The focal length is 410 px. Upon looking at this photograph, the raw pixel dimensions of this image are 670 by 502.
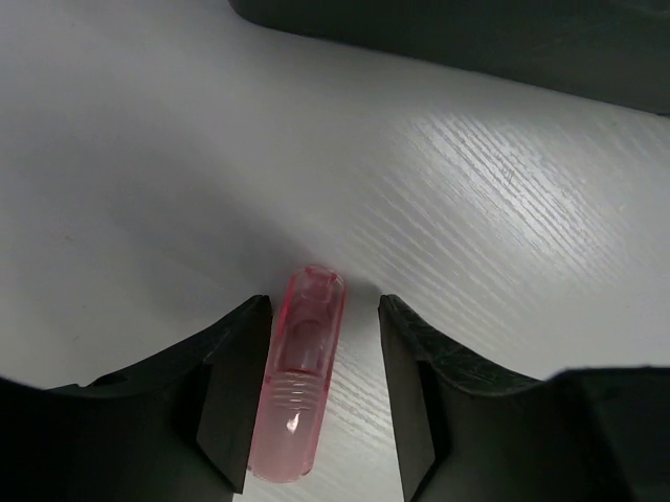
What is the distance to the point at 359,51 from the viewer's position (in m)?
0.133

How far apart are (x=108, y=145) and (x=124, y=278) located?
0.046 metres

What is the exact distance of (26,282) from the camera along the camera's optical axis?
144 mm

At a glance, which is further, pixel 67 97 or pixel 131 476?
pixel 67 97

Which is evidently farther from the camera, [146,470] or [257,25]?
[257,25]

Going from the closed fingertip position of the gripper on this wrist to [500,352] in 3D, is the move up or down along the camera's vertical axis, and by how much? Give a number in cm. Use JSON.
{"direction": "down", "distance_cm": 2.3}

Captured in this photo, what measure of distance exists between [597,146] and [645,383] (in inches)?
5.57

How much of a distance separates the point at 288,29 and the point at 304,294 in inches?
3.41

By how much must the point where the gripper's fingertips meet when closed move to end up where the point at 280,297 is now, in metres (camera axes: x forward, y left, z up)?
(0.003, 0.016, 0.001)

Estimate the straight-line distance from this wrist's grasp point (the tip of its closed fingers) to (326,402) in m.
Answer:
0.040

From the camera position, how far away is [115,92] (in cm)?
13.1

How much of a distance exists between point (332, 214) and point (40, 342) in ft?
0.387

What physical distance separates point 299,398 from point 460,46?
0.126 meters

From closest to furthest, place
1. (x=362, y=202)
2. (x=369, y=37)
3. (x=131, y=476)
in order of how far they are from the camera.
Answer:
(x=131, y=476)
(x=369, y=37)
(x=362, y=202)

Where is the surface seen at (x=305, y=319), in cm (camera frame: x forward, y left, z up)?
(14.4, 1.2, -2.2)

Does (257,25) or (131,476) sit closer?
(131,476)

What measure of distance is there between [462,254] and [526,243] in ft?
0.081

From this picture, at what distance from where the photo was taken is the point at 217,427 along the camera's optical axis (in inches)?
3.52

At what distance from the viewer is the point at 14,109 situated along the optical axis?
5.13 inches

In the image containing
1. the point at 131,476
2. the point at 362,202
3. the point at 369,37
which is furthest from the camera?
the point at 362,202

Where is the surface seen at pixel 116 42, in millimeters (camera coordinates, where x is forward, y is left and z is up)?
(128, 70, 68)

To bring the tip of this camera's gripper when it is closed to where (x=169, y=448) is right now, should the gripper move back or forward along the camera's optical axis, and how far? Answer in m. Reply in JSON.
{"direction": "back", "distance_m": 0.084}

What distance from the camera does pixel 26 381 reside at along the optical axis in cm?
15.3

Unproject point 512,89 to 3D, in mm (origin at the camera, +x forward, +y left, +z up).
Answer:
(139, -60, 57)

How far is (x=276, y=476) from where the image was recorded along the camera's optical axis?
0.497ft

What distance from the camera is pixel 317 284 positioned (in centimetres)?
14.4

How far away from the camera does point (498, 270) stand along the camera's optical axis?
6.13 inches
